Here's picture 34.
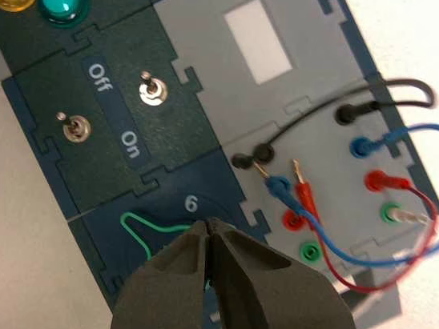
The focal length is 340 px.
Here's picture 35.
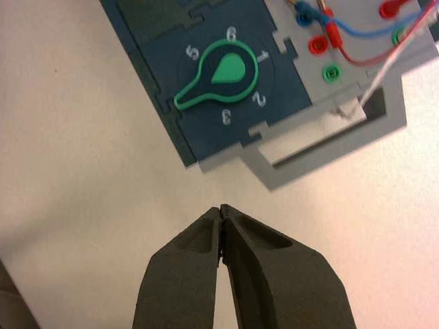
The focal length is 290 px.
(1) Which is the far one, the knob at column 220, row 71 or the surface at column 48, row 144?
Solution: surface at column 48, row 144
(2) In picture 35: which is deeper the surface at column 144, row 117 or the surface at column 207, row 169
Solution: surface at column 144, row 117
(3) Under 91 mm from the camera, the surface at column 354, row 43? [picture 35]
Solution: no
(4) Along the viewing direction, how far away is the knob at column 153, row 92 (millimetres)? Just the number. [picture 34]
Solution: 212
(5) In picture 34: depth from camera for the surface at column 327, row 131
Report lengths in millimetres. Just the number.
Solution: 222
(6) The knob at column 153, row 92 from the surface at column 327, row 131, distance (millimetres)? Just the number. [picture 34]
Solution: 113
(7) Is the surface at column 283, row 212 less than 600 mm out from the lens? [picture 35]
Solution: yes
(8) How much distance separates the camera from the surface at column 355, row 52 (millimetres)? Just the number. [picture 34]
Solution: 222
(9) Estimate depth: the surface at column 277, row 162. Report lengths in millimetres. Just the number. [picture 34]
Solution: 219
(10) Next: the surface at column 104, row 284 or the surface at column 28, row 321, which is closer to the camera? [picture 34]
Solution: surface at column 104, row 284
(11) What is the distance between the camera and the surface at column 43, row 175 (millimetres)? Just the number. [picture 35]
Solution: 319
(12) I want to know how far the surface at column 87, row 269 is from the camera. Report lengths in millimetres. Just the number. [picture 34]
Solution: 299
